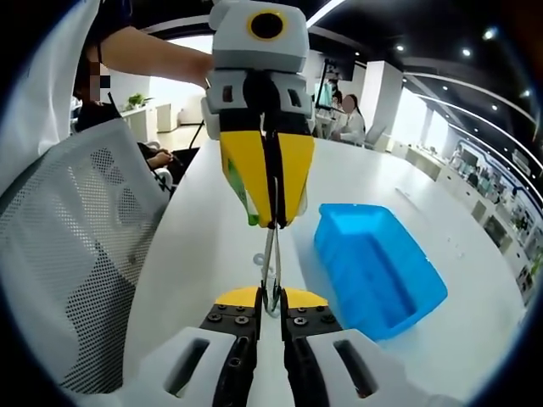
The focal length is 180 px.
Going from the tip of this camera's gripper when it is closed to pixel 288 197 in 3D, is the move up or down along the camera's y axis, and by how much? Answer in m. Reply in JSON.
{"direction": "up", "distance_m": 0.066}

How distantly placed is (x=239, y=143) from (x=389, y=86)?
4.701m

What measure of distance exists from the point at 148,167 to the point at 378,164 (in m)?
0.759

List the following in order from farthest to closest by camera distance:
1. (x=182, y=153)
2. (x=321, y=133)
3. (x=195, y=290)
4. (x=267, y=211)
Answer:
1. (x=321, y=133)
2. (x=182, y=153)
3. (x=195, y=290)
4. (x=267, y=211)

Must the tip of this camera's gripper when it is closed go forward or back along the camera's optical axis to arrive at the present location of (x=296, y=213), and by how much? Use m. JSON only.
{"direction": "back", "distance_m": 0.042}

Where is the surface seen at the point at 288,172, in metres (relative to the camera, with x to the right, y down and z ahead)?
(0.008, -0.017, 0.085)

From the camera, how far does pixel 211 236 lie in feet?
0.710

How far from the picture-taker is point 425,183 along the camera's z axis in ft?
2.015

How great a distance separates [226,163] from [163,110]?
14.019ft

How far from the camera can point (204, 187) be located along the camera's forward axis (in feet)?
1.007

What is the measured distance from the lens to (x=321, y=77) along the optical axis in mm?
1546

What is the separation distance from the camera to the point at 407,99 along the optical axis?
304.9 cm

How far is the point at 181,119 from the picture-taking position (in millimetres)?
3715

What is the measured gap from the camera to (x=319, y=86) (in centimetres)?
163.0

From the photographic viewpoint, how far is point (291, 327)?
0.215 ft

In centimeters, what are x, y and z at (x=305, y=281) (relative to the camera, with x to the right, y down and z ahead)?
(3.5, 8.0, 18.2)

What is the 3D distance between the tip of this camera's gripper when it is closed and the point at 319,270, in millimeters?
88

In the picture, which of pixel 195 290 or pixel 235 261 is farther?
pixel 235 261

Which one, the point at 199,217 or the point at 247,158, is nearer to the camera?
the point at 247,158

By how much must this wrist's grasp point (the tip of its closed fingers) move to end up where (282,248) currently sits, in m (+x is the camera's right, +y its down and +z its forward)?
(0.009, -0.011, 0.093)

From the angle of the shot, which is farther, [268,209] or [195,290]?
[195,290]

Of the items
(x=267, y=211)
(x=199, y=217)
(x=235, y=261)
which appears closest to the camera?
(x=267, y=211)

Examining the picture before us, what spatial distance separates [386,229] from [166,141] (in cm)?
361.9

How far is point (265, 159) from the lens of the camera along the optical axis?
84mm

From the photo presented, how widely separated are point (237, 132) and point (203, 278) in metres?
0.147

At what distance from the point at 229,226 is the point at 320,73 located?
213.9 centimetres

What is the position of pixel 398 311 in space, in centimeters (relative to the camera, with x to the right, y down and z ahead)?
(14.9, 12.3, 14.7)
